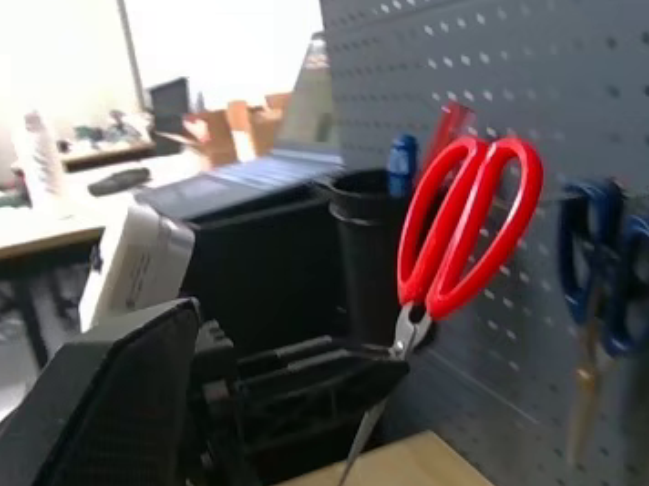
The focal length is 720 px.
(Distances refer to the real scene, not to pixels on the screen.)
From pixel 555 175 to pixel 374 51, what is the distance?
0.911ft

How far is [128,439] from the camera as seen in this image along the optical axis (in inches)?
3.12

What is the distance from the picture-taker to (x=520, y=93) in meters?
0.42

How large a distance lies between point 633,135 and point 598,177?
32mm

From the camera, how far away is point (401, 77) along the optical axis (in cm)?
57.9

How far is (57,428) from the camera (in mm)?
70

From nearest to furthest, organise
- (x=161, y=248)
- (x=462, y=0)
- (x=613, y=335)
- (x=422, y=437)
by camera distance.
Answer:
(x=161, y=248)
(x=613, y=335)
(x=462, y=0)
(x=422, y=437)

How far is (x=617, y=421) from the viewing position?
39.9 cm

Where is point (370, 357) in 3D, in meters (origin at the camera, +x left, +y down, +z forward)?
(-0.021, 0.051, 0.317)

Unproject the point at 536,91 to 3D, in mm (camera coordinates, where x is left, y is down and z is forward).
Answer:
(-121, -86, 402)

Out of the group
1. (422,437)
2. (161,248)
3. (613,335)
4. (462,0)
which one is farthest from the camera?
(422,437)

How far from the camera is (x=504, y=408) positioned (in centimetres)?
53.5

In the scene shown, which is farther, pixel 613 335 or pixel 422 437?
pixel 422 437

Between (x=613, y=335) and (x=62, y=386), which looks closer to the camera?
(x=62, y=386)

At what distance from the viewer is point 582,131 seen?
368 mm

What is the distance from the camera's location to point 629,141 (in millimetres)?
336

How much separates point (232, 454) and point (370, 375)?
0.236 feet

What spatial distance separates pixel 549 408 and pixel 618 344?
0.14 meters

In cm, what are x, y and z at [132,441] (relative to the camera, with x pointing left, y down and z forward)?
(2.1, 2.2, 8.0)

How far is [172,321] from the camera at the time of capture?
98 mm

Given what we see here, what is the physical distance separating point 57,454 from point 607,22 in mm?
337
